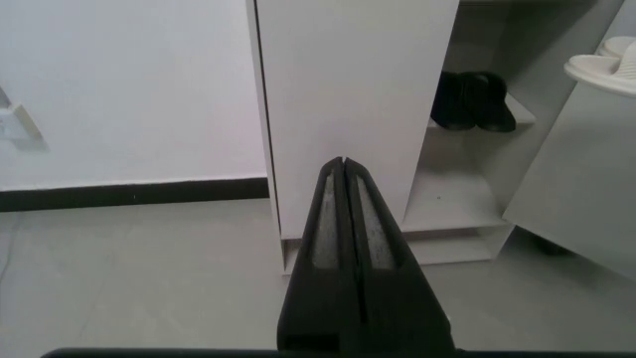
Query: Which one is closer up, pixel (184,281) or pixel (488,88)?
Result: Pixel (488,88).
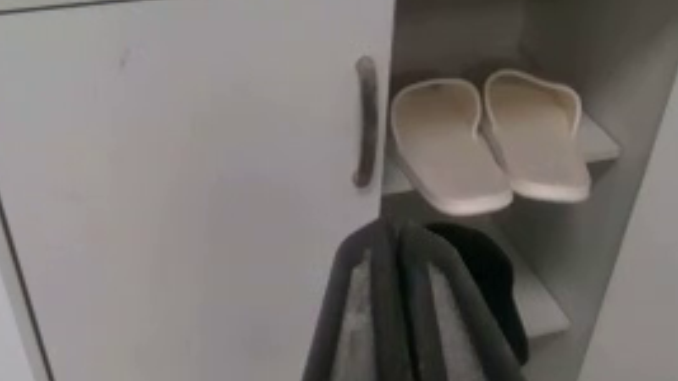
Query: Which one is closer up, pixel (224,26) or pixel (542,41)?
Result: Pixel (224,26).
